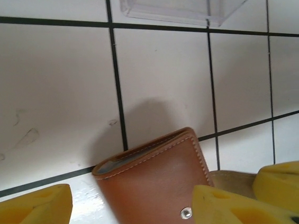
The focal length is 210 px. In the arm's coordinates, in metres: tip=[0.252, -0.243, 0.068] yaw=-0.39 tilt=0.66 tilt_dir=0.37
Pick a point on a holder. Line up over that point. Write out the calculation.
Holder: at (156, 196)
Spot straight below the gripper: (94, 169)
Offset right in the image ≈ 0.036 m
Offset up in the image ≈ -0.019 m
Image right, in the arm's axes = (cos(yaw), sin(yaw)) = (cos(-0.39), sin(-0.39)) = (0.925, -0.380)
Image up, in the arm's axes = (-sin(yaw), cos(yaw)) = (0.380, 0.925)
Move = offset right × image right + offset up × image up = 0.036 × (0.925, -0.380) + (-0.019) × (0.380, 0.925) = (0.026, -0.031) m
Target = tip + move = (0.252, -0.243) + (0.026, -0.031) = (0.278, -0.274) m
Distance to move = √(0.026² + (-0.031)²) = 0.040 m
Lined up before the move (within 0.02 m)? 0.040 ≥ 0.02, so no
